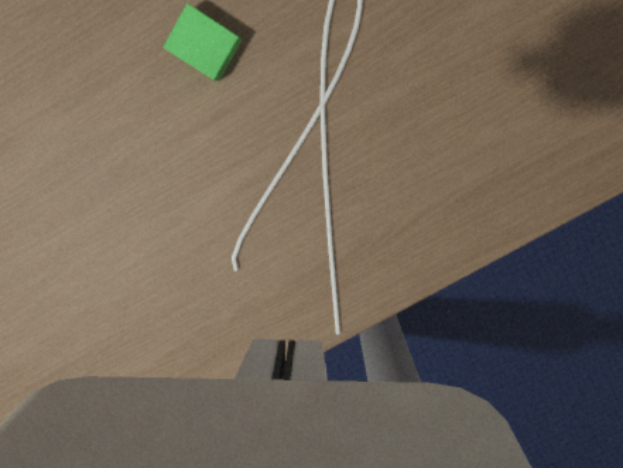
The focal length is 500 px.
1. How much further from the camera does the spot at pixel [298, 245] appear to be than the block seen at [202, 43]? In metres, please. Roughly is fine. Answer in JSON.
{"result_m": 0.06}
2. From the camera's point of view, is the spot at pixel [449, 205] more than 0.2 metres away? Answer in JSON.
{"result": true}
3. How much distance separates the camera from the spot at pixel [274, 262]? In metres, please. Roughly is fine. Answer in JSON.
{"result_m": 0.44}
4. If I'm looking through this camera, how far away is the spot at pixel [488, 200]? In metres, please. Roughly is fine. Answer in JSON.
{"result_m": 0.42}
